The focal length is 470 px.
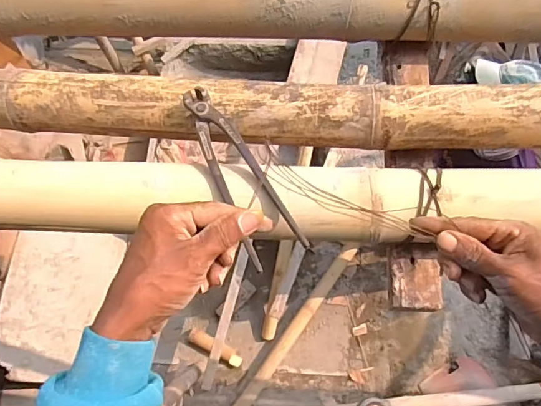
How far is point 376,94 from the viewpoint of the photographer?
52.9 cm

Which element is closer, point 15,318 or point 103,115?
point 103,115

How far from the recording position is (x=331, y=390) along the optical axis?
2.516m

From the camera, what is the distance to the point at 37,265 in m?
2.345

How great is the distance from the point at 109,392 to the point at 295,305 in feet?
7.802

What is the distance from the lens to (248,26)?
588mm

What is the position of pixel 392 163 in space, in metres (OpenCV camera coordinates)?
(0.155, -0.051, 0.588)

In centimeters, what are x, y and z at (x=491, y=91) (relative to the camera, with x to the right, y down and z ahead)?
(24.7, -12.5, 51.2)

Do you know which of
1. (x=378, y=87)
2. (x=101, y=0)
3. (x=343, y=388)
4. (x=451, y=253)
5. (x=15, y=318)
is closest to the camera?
(x=451, y=253)

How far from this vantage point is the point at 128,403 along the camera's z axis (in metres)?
0.315

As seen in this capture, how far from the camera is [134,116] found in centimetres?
55.8

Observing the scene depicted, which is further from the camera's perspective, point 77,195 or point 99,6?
point 99,6

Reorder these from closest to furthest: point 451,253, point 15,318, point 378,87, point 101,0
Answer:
point 451,253
point 378,87
point 101,0
point 15,318

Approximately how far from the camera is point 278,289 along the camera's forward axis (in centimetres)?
246.4

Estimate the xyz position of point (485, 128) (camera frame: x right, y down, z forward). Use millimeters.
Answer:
(240, -84, 511)

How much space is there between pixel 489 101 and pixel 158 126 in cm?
37.9

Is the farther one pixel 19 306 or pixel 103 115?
pixel 19 306

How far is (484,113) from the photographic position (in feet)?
1.664

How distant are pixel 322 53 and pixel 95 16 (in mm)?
2161

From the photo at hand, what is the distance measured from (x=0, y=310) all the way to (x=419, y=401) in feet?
6.197

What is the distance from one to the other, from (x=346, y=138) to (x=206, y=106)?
163mm

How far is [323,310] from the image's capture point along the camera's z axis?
2617mm

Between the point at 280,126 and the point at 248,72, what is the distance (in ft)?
7.938
